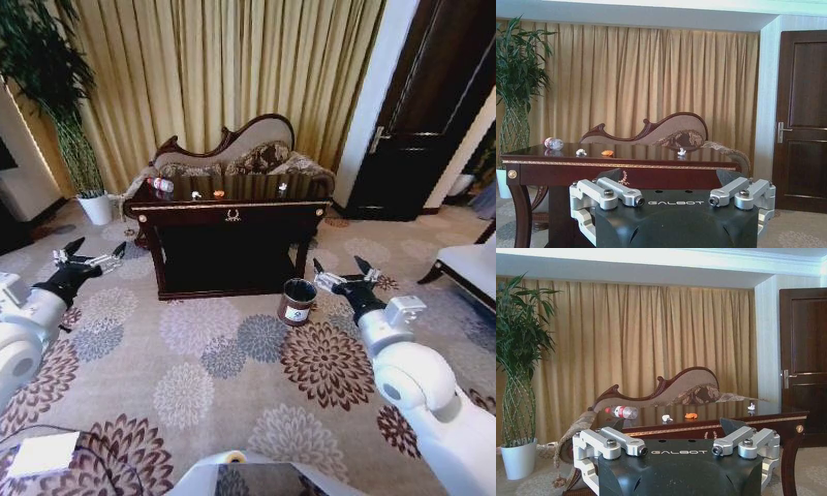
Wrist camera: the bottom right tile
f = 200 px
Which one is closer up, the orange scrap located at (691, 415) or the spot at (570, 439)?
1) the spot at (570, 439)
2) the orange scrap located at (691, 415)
2
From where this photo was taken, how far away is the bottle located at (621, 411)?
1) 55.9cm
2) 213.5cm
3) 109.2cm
3
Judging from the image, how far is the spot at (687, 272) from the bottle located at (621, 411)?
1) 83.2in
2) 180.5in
1
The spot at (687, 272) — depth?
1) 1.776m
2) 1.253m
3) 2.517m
3
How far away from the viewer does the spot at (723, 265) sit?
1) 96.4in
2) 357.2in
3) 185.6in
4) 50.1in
1
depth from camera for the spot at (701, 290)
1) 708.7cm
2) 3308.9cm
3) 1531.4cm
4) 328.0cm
4
